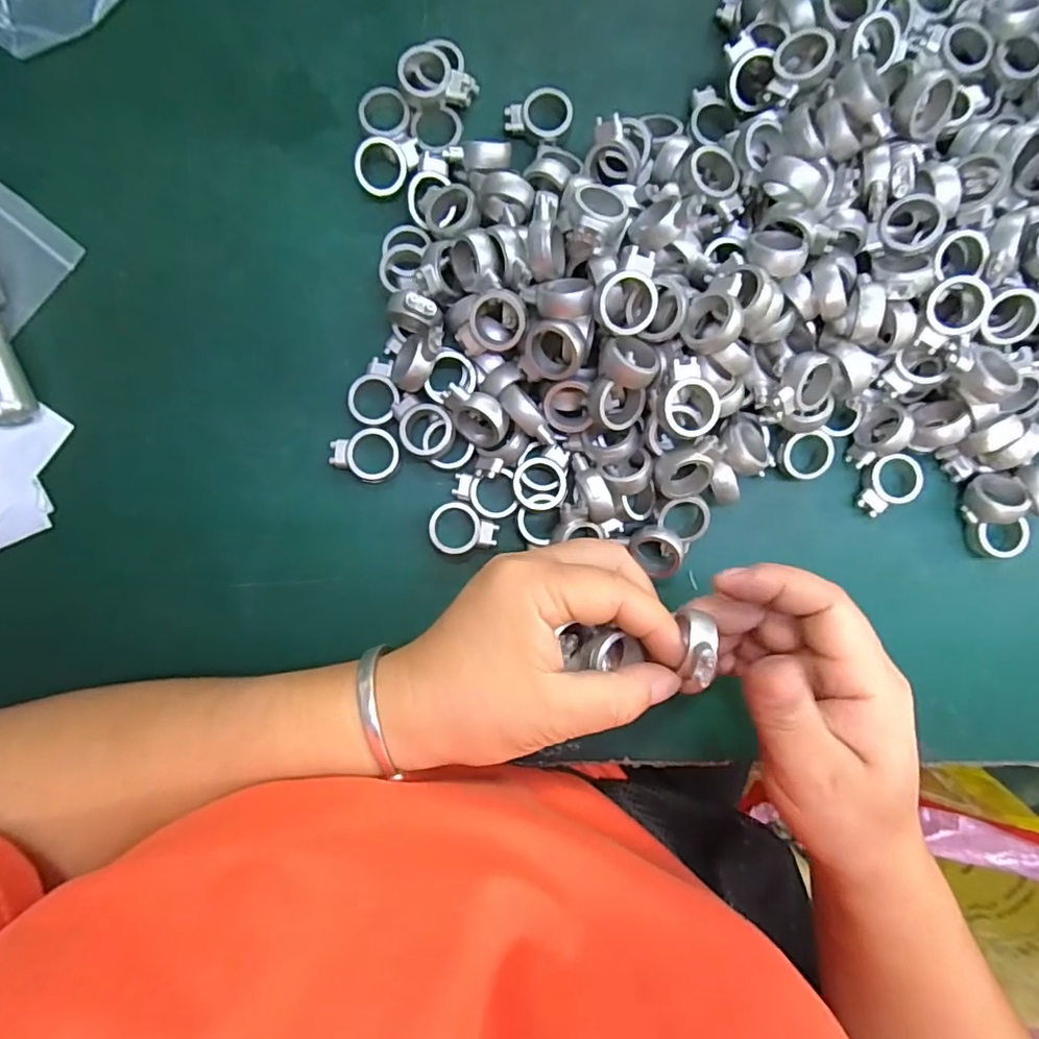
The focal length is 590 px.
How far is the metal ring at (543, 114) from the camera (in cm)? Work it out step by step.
Endpoints: (503, 113), (574, 113)
True size ~ 3.6 cm
Size in the image = 574 - 503 = 71 px
Depth = focal length * true size / size in the image = 590 * 3.6 / 71 = 29.9 cm
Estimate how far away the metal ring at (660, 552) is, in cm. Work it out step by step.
Endpoints: (640, 528), (676, 572)
True size ~ 2.8 cm
Size in the image = sqrt((676 - 640)**2 + (572 - 528)**2) = 57 px
Depth = focal length * true size / size in the image = 590 * 2.8 / 57 = 29.0 cm
